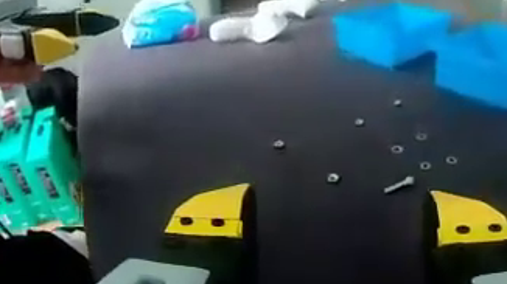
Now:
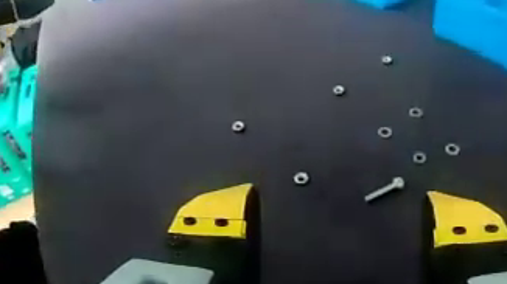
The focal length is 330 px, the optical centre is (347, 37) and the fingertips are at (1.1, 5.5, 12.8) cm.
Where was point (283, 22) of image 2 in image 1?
[308, 76]
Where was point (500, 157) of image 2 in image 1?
[493, 169]
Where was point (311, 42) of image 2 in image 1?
[333, 91]
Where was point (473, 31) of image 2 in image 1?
[468, 79]
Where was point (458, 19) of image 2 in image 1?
[455, 70]
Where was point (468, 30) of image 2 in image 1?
[464, 78]
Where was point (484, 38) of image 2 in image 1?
[477, 83]
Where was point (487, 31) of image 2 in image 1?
[480, 78]
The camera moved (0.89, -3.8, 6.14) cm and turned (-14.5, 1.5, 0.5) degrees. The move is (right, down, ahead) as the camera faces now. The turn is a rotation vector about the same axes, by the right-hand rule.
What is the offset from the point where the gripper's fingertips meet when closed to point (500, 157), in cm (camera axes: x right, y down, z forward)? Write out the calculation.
Same point in image 1: (493, 169)
Lens distortion: large, but it mostly cancels out here
Without the rotation = (493, 169) rotated by (14.5, -1.5, -0.5) degrees = (475, 77)
Parallax in y = 77 - 157 = -80 px
Pixels from centre = 77 - 37 = 40 px
Depth = (focal length * move down - pixels from centre * move ahead) / parallax = (330 * (-3.8) - 40 * 6.14) / (-80) = (-1254 - 245.6) / (-80) = -1499.6 / (-80) = 18.7 cm
Right of the camera ≈ 9.8 cm
Down from the camera ≈ 7.8 cm
From the fingertips = (right, down, depth) - fingertips = (9.8, 7.8, 18.7) - (1.1, 5.5, 12.8) = (8.7, 2.3, 5.9) cm
Between the fingers? no
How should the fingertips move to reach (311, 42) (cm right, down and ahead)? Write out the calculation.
Same point in image 1: (333, 91)
Lens distortion: small
Without the rotation = (333, 91) rotated by (14.5, -1.5, -0.5) degrees = (325, 7)
Parallax in y = 7 - 42 = -35 px
Pixels from centre = 7 - 37 = -30 px
Depth = (focal length * move down - pixels from centre * move ahead) / parallax = (330 * (-3.8) - (-30) * 6.14) / (-35) = (-1254 - (-184.2)) / (-35) = -1069.8 / (-35) = 30.6 cm
Right of the camera = (x - centre x) * depth / focal length = (311 - 347) * 30.6 / 330 = -3.3 cm
Down from the camera = (y - centre y) * depth / focal length = (42 - 37) * 30.6 / 330 = 0.5 cm
From the fingertips = (right, down, depth) - fingertips = (-3.3, 0.5, 30.6) - (1.1, 5.5, 12.8) = (-4.4, -5.0, 17.8) cm
Between the fingers? no
